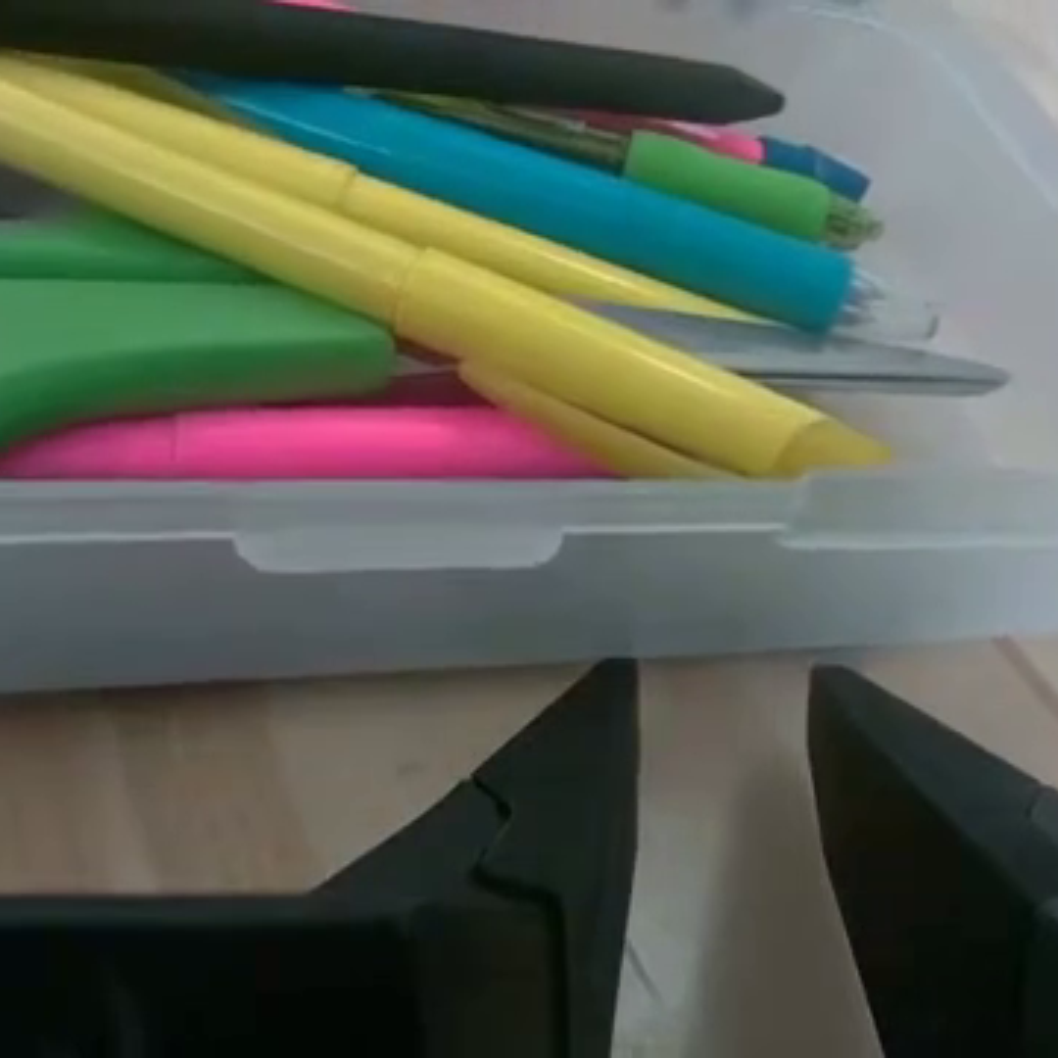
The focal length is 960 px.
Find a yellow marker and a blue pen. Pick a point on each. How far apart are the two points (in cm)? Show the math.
Yellow marker: pixel (445, 304), depth: about 10.2 cm
Blue pen: pixel (674, 239), depth: about 11.8 cm
Gap in the image plane: about 2.8 cm
Depth gap = 11.8 - 10.2 = 1.6 cm
Distance = sqrt(gap in the image plane^2 + depth gap^2) = sqrt(2.8^2 + 1.6^2) = 3.2 cm
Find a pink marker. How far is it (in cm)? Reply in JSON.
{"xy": [236, 442], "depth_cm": 9.7}
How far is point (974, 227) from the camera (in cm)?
16.0
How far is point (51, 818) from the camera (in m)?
0.088
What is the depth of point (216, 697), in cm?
9.9
